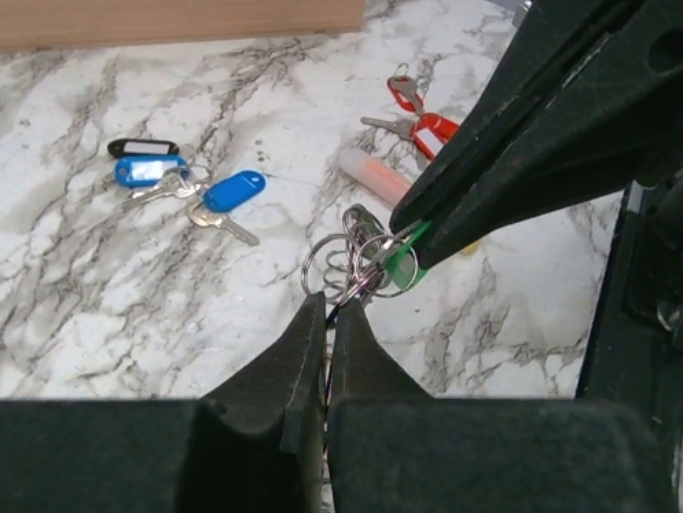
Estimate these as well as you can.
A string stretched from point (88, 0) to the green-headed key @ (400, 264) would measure 40 centimeters.
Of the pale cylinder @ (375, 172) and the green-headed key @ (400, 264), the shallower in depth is the green-headed key.
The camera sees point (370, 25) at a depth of 54 centimeters.
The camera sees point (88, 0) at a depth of 42 centimeters.
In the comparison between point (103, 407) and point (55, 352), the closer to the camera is point (103, 407).
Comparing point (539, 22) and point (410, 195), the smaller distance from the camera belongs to point (539, 22).
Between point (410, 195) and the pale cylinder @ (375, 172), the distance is 25 centimeters.
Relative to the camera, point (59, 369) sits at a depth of 29 centimeters.
